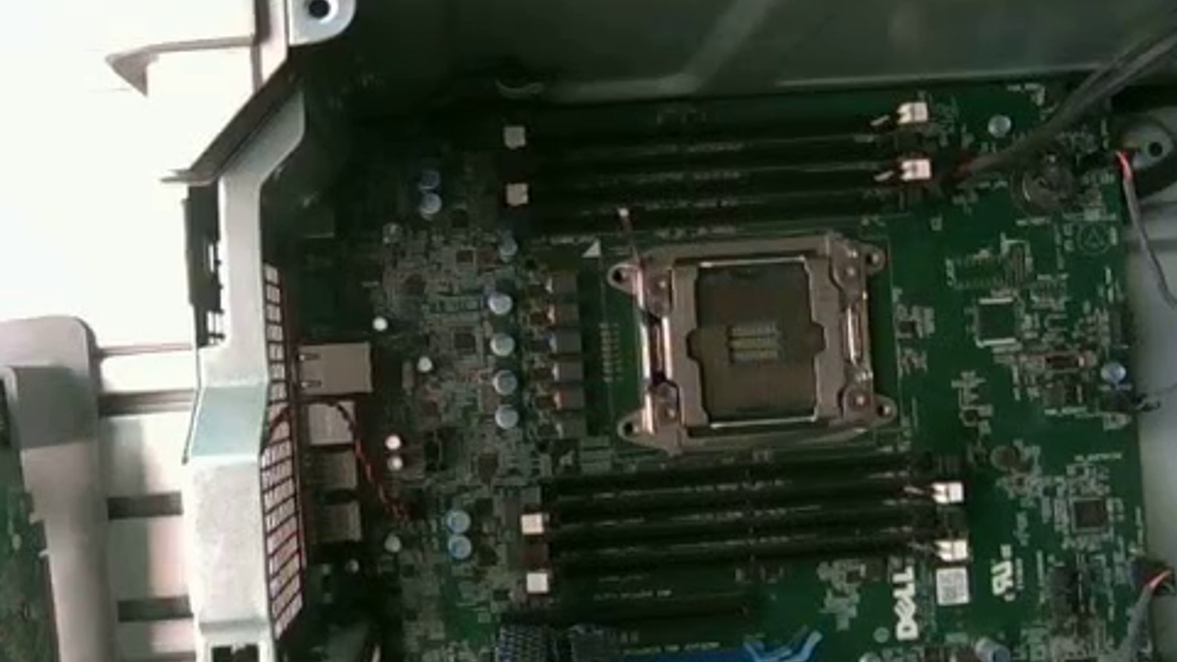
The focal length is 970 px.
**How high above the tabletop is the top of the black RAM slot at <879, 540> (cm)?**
1.6

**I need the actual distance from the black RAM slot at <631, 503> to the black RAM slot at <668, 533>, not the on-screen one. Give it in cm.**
1.7

